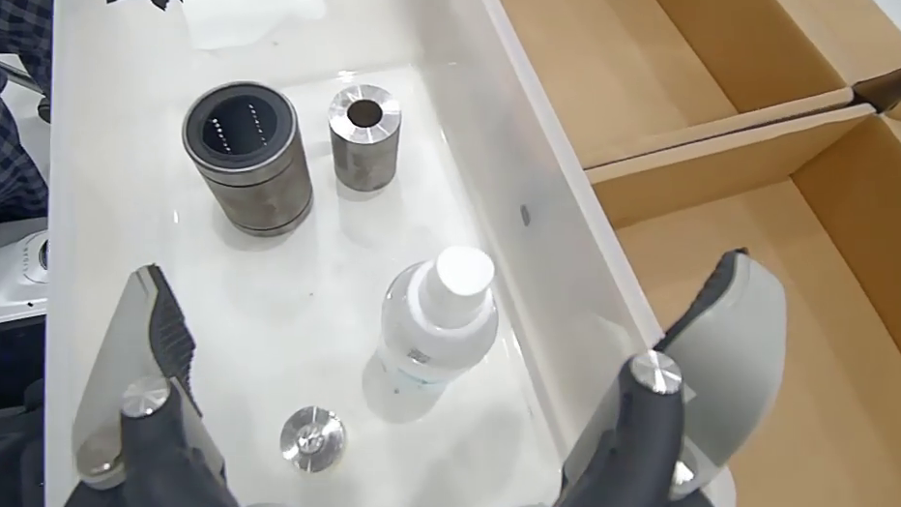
Of the two sideways gaps around the dark linear bearing, is the gap to the left border the larger one? no
If you covered the half of the photo that does show the dark linear bearing, which half would stay visible, right or left? right
